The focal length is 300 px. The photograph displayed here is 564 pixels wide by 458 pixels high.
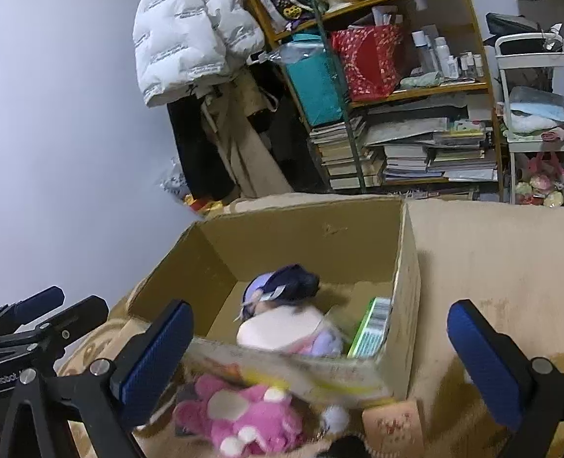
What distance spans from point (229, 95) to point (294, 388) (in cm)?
109.7

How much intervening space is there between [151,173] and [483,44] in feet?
4.402

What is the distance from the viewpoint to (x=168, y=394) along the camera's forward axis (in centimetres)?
30.9

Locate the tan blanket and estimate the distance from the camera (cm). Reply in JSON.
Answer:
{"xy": [543, 282], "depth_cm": 20.8}

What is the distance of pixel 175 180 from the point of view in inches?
48.97

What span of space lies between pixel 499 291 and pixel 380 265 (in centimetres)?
12.4

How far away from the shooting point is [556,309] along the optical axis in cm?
18.0

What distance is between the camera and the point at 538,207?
0.927ft

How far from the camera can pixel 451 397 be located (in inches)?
7.25

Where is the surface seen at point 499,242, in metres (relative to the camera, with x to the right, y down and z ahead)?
(0.242, 0.018, 0.275)

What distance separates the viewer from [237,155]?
1208 mm

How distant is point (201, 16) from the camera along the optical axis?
2.498 ft

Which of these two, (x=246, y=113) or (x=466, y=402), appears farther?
(x=246, y=113)

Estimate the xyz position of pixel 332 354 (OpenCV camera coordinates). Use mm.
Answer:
(37, 100, 223)

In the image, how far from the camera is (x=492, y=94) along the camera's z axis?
65.3 cm

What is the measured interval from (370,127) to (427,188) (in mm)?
311

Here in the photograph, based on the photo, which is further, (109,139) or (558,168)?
(109,139)
